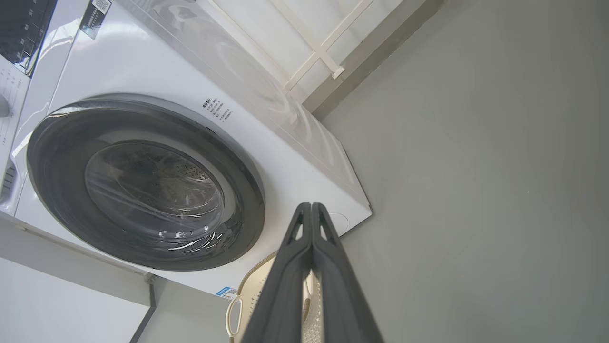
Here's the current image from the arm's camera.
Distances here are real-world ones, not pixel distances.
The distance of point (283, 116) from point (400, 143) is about 14 in.
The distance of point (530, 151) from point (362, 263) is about 16 in.
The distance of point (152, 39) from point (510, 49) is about 31 in.
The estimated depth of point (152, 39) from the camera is 13 in.
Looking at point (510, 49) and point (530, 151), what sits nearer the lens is point (530, 151).
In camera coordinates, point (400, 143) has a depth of 27 in.
